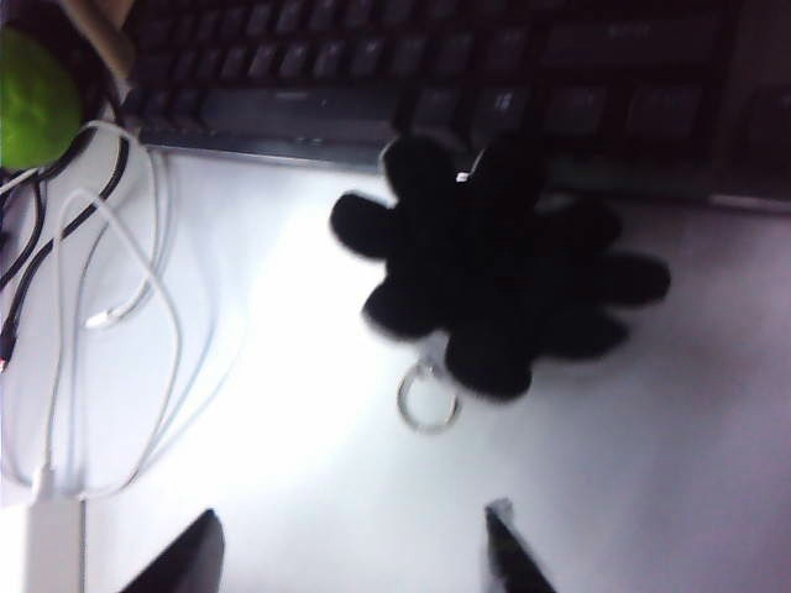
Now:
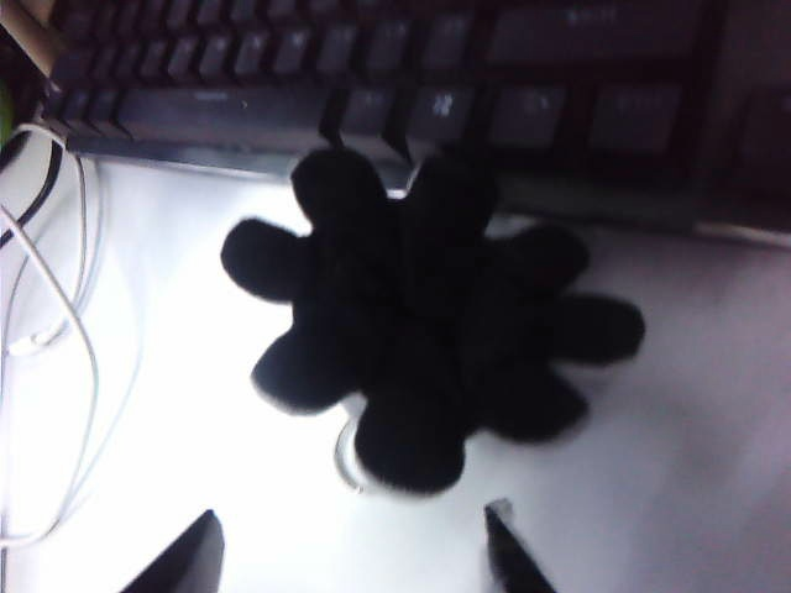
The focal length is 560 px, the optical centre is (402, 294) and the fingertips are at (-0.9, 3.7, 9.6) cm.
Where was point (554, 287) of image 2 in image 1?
[597, 248]
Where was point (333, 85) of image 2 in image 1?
[403, 86]
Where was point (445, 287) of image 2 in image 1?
[507, 249]
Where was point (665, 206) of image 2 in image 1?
[687, 181]
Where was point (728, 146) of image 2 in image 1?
[738, 133]
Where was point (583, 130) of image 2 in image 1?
[623, 120]
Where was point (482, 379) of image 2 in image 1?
[542, 317]
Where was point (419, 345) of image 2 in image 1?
[489, 292]
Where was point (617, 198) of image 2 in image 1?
[648, 174]
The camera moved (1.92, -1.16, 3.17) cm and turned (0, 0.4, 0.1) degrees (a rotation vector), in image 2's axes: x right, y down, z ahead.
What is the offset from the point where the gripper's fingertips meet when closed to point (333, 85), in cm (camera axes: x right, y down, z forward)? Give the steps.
In image 1: (403, 86)
Lens distortion: small
Without the rotation = (403, 86) rotated by (0, -0.4, -0.1) degrees = (399, 86)
Disparity in x = 399 − 333 = 66 px
Pixels from centre = 399 − 402 = -3 px
Depth = (focal length × move right − pixels from centre × move ahead) / disparity = (560 × 1.92 − (-3) × 3.17) / 66 = (1075.2 − (-9.51)) / 66 = 1084.71 / 66 = 16.4 cm
Right of the camera = (x − centre x) × depth / focal length = (333 − 402) × 16.4 / 560 = -2.0 cm
Down from the camera = (y − centre y) × depth / focal length = (85 − 294) × 16.4 / 560 = -6.1 cm
Offset = (right, down, depth) − fingertips = (-2.0, -6.1, 16.4) − (-0.9, 3.7, 9.6) = (-1.1, -9.8, 6.8) cm
Between the fingers? no
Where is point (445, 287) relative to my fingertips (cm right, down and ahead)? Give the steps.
In image 1: (507, 249)
Lens distortion: small
Without the rotation = (507, 249) rotated by (0, -0.4, -0.1) degrees = (503, 249)
Disparity in x = 503 − 445 = 58 px
Pixels from centre = 503 − 402 = 101 px
Depth = (focal length × move right − pixels from centre × move ahead) / disparity = (560 × 1.92 − 101 × 3.17) / 58 = (1075.2 − 320.17) / 58 = 755.03 / 58 = 13.0 cm
Right of the camera = (x − centre x) × depth / focal length = (445 − 402) × 13.0 / 560 = 1.0 cm
Down from the camera = (y − centre y) × depth / focal length = (287 − 294) × 13.0 / 560 = -0.2 cm
Offset = (right, down, depth) − fingertips = (1.0, -0.2, 13.0) − (-0.9, 3.7, 9.6) = (1.9, -3.9, 3.4) cm
Between the fingers? no
